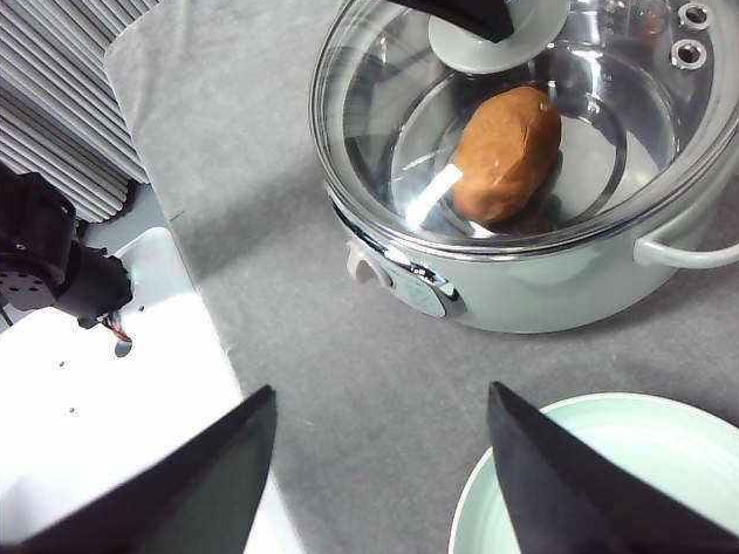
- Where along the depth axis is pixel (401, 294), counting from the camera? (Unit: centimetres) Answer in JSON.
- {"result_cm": 34.0}
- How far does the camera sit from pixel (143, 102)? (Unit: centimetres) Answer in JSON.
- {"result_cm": 61.9}
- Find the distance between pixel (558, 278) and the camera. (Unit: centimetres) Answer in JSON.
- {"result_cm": 26.8}
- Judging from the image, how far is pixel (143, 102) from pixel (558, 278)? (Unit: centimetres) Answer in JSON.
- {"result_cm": 54.0}
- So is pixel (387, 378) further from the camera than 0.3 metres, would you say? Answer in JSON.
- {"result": true}
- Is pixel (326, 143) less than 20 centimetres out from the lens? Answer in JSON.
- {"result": false}
